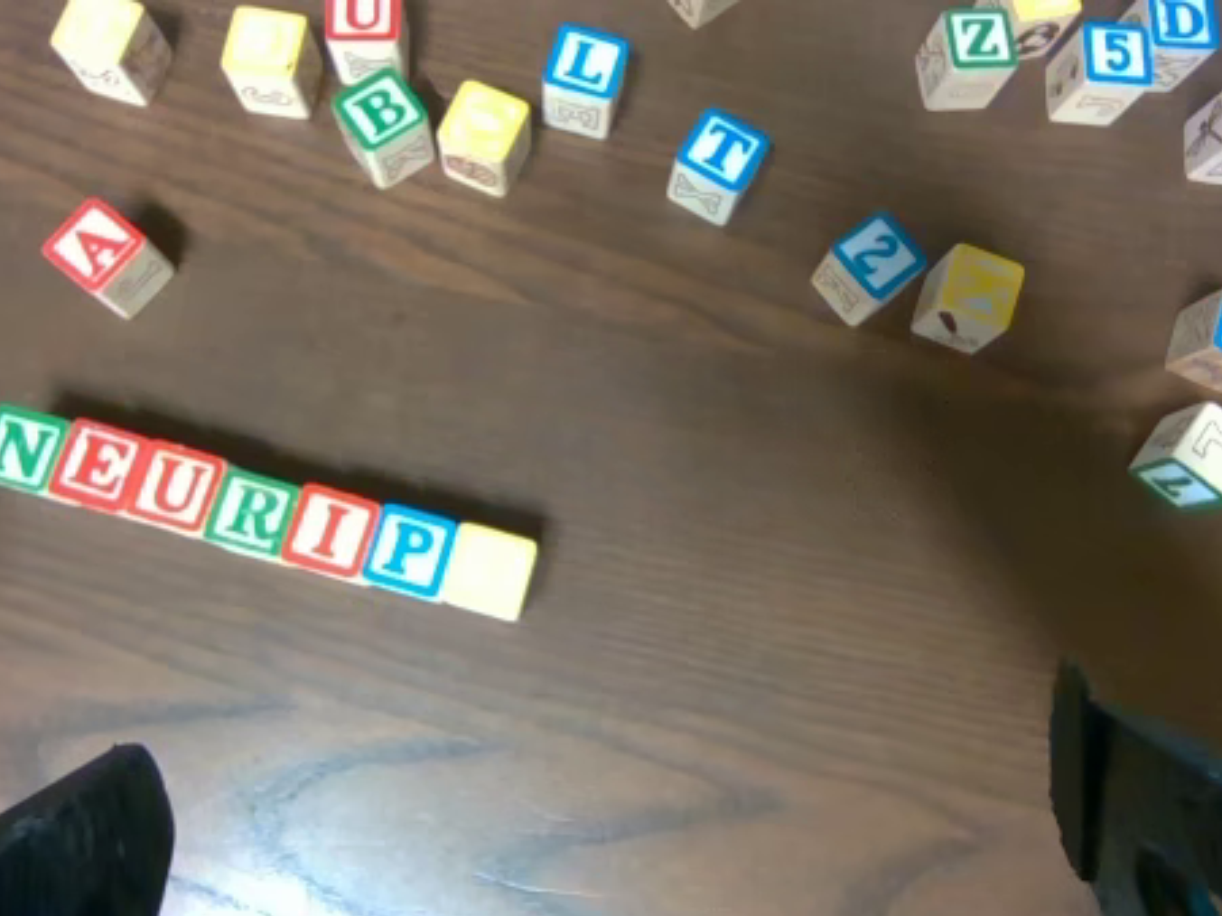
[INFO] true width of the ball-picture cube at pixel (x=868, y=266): 0.04 m
